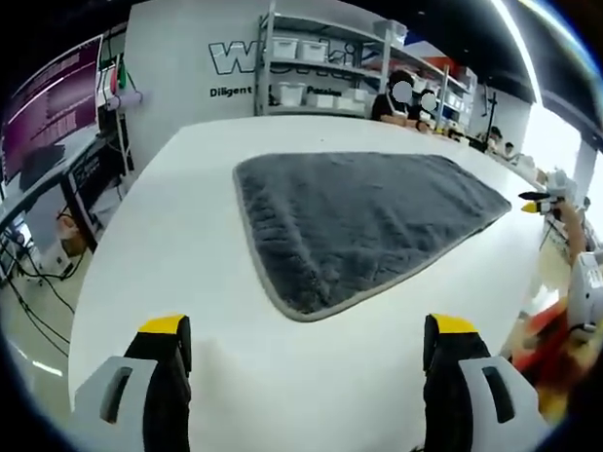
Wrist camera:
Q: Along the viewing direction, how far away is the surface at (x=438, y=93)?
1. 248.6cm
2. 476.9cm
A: 1.
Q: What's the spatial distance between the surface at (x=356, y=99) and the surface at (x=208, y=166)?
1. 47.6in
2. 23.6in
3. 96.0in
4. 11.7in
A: 3.
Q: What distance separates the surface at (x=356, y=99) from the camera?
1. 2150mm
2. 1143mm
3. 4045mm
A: 1.
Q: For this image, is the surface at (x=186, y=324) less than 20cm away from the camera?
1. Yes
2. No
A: 1.
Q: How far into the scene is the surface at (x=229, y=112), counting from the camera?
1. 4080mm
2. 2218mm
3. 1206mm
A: 2.
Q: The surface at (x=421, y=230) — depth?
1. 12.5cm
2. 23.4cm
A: 2.
